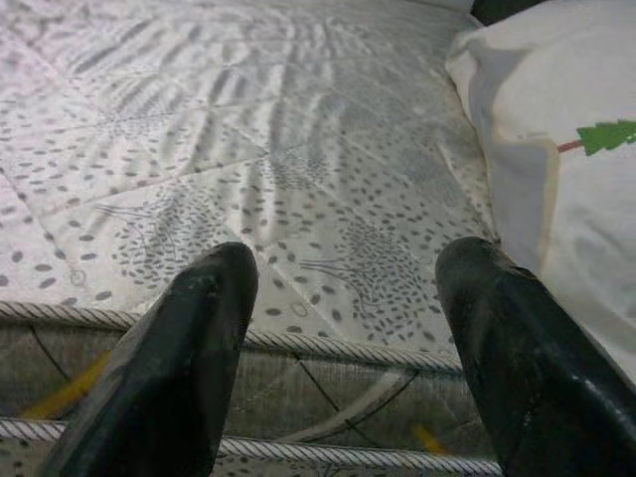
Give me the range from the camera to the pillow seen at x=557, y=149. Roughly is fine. The distance between the lens and the pillow seen at x=557, y=149 is 35 cm.
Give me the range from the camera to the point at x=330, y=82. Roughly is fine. The distance between the lens and the point at x=330, y=82 is 57 cm.
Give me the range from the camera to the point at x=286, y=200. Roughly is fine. The distance between the lens and the point at x=286, y=200 is 33 cm.
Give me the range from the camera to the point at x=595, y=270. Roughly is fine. The distance between the lens and the point at x=595, y=270 is 27 cm.
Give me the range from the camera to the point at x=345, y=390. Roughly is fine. The distance between the lens and the point at x=345, y=390 is 23 cm.
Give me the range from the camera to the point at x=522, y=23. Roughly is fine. The distance between the lens and the point at x=522, y=23 is 55 cm.
